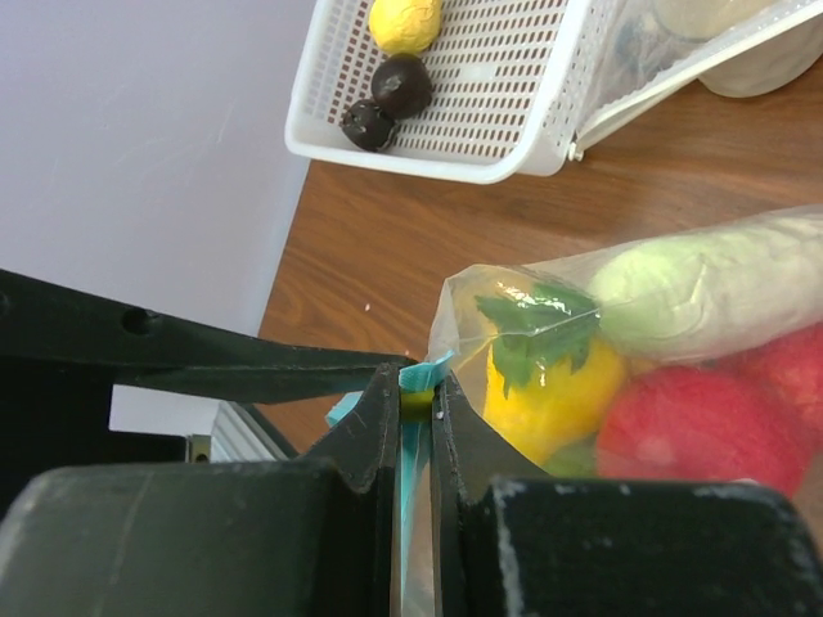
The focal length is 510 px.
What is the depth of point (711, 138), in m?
0.360
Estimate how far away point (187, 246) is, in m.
0.688
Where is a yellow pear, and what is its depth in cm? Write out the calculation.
Position in the image: (404, 26)
Edges: (369, 27), (439, 27)
Apparent size = 439 − 369 = 70 px
Physical size ≈ 7.5 cm
Distance from the camera = focal length × physical size / apparent size = 510 × 7.5 / 70 = 54.6 cm
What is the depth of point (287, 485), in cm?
3.2
